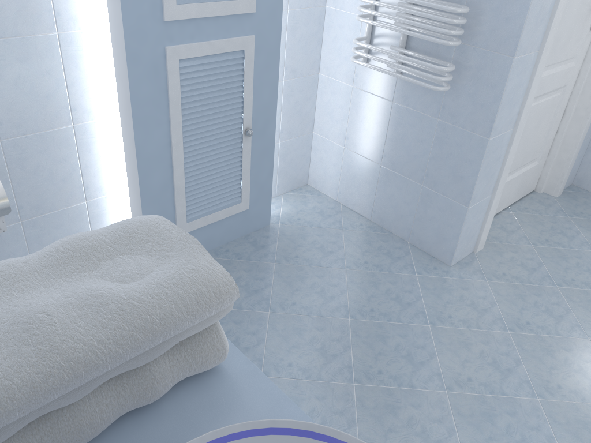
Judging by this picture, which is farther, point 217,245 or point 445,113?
point 217,245

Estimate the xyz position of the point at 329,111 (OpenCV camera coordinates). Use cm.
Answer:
(18, -59, 273)

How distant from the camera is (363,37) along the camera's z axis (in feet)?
7.72

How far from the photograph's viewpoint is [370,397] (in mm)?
1790

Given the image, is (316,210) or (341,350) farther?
(316,210)

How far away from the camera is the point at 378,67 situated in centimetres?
224

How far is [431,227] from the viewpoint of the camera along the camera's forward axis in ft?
8.14

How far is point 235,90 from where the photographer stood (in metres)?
2.11

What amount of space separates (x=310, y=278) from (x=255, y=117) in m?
0.76

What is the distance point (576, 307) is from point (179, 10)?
2.07m

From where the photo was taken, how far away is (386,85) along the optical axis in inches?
94.6

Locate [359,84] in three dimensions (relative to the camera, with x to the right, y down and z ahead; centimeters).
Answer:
(31, -68, 252)

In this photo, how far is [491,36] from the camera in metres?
1.97

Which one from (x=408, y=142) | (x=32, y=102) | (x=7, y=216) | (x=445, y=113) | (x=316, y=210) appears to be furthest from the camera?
(x=316, y=210)

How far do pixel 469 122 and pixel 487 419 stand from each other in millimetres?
1168

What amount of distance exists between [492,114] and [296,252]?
41.8 inches

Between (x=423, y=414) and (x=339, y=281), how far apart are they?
0.72 m

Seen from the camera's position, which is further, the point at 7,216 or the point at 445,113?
the point at 445,113

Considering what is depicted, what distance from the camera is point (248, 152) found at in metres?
2.31

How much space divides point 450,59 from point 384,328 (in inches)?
45.0

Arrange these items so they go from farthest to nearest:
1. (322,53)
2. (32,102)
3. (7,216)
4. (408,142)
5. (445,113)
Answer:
(322,53) > (408,142) > (445,113) > (7,216) > (32,102)

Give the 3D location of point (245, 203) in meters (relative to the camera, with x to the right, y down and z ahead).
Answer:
(-0.24, -0.09, 2.45)

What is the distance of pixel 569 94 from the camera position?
2.87m
